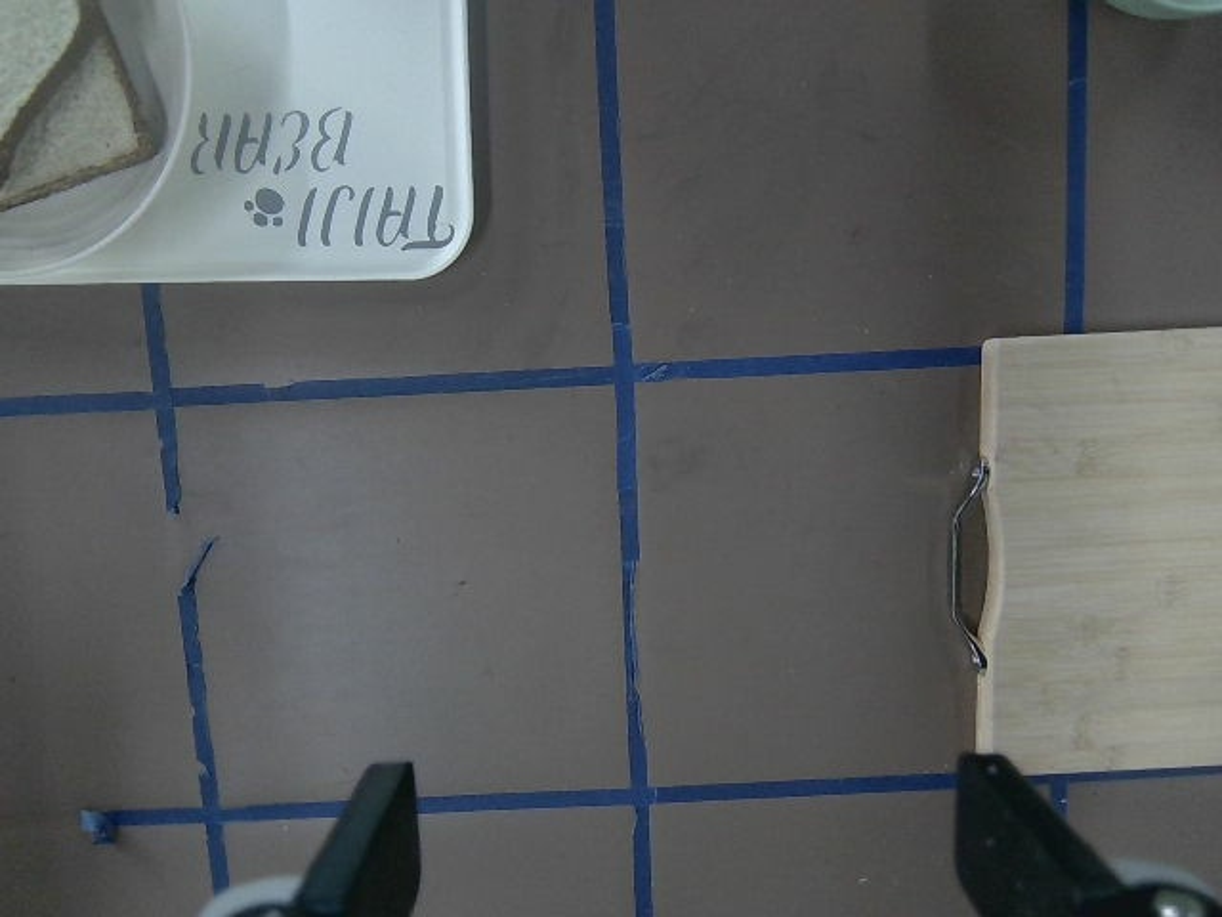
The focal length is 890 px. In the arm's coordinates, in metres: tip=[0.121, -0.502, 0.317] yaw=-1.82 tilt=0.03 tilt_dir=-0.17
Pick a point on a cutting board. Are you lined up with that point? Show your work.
Cutting board: pixel (1100, 425)
Where the gripper would land: (640, 517)
Gap right in the picture ~ 0.237 m
Gap up in the picture ~ 0.045 m
Picture right, in the arm's axes = (cos(yaw), sin(yaw)) = (cos(-1.82), sin(-1.82)) = (-0.247, -0.969)
Picture up, in the arm's axes = (-sin(yaw), cos(yaw)) = (0.969, -0.247)
Move = gap right * picture right + gap up * picture up = 0.237 * (-0.247, -0.969) + 0.045 * (0.969, -0.247) = (-0.015, -0.241) m
New position = tip + move = (0.121, -0.502) + (-0.015, -0.241) = (0.106, -0.743) m
Length of the move = sqrt((-0.015)**2 + (-0.241)**2) = 0.241 m
Lined up (within 0.02 m)? 0.241 >= 0.02, so no
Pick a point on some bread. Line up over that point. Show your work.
Bread: pixel (86, 134)
Where the gripper would land: (640, 517)
Gap right in the picture ~ -0.265 m
Gap up in the picture ~ 0.198 m
Picture right, in the arm's axes = (cos(yaw), sin(yaw)) = (cos(-1.82), sin(-1.82)) = (-0.247, -0.969)
Picture up, in the arm's axes = (-sin(yaw), cos(yaw)) = (0.969, -0.247)
Move = gap right * picture right + gap up * picture up = -0.265 * (-0.247, -0.969) + 0.198 * (0.969, -0.247) = (0.257, 0.208) m
New position = tip + move = (0.121, -0.502) + (0.257, 0.208) = (0.378, -0.294) m
Length of the move = sqrt(0.257**2 + 0.208**2) = 0.331 m
Lined up already (within 0.02 m)? 0.331 >= 0.02, so no
